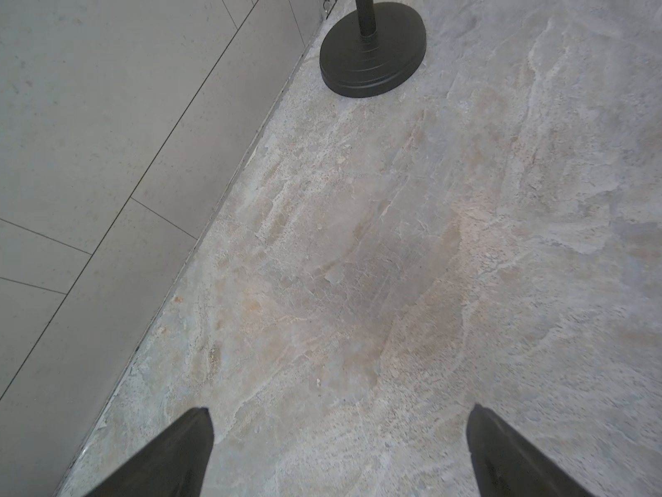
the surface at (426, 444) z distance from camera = 17.1 cm
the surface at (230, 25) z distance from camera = 30.5 cm
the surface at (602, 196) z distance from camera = 19.6 cm
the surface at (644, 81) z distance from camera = 21.8 cm
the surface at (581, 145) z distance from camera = 21.3 cm
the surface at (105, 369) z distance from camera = 27.2 cm
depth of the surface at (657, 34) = 22.9 cm
